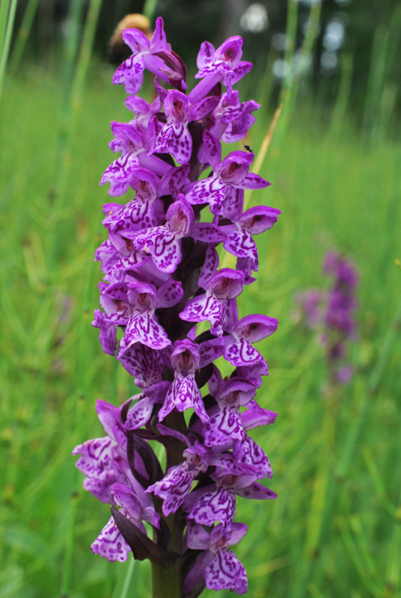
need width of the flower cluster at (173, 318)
1.8 inches
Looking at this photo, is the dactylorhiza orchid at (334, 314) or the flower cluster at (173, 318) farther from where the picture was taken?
the dactylorhiza orchid
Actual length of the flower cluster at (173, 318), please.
5.8 inches
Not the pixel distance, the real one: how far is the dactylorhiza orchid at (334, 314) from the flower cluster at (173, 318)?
14.0 inches
